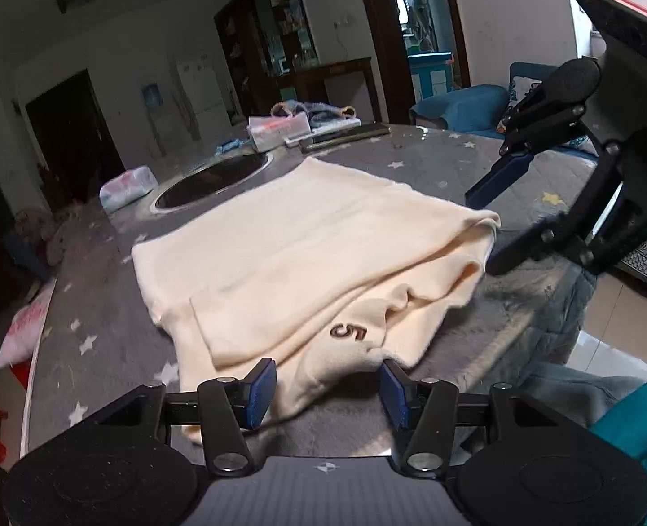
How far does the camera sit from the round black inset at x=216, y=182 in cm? Its depth is about 56.8 cm.
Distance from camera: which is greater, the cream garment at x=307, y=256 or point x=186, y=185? I think point x=186, y=185.
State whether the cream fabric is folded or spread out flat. Folded, with some rumpling.
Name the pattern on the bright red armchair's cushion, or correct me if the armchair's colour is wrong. The armchair is blue, not red.
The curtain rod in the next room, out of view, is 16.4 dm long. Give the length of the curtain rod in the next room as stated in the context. The curtain rod is 16.4 dm long.
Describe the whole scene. A cream piece of fabric lies on a grey surface patterned with stars, with black and blue gripper parts in the foreground and at the right. Behind it are a dark oval inset, a tissue-like pack and a few small items. The room beyond has pale walls, dark doorways, wooden furniture and a blue armchair.
